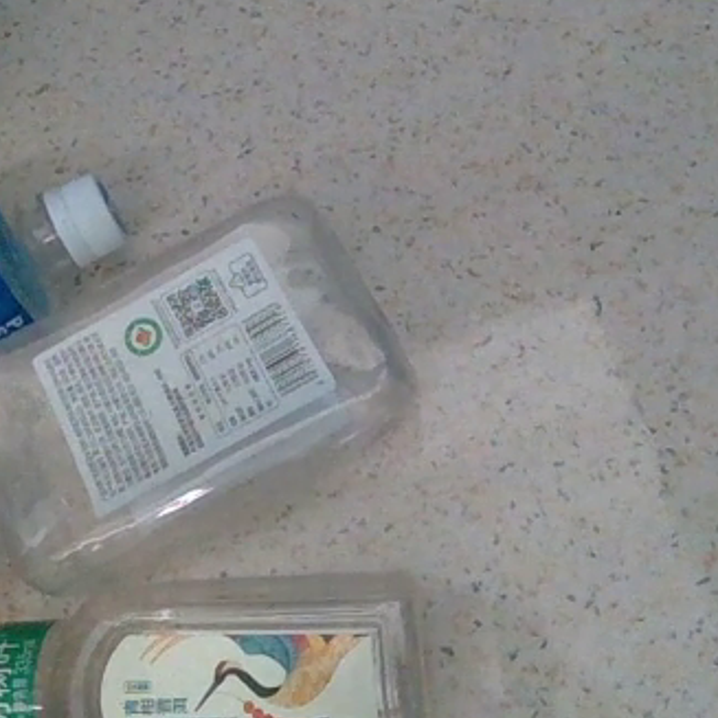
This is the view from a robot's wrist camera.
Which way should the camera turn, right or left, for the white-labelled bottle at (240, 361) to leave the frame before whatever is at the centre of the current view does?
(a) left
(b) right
b
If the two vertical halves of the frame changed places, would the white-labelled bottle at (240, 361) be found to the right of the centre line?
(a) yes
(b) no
a
